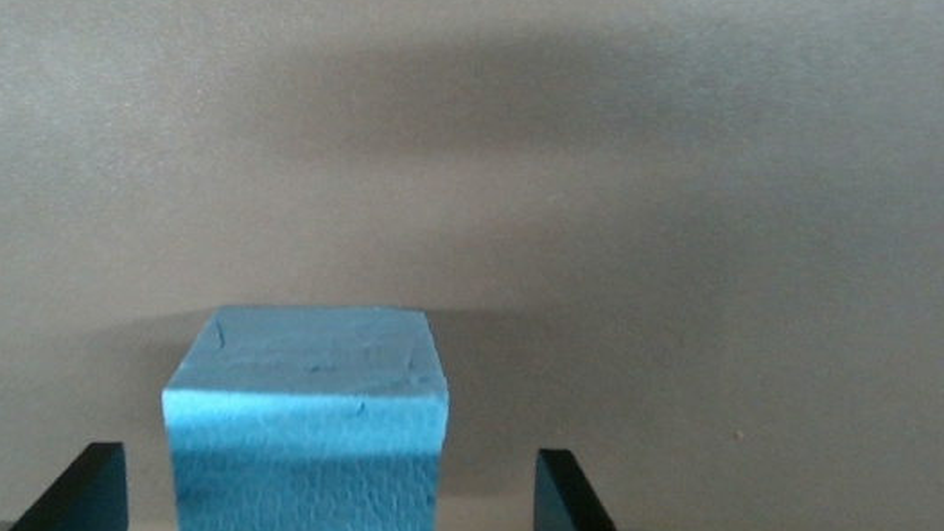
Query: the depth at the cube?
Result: 0.135 meters
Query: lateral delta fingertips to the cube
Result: Left by 0.003 meters
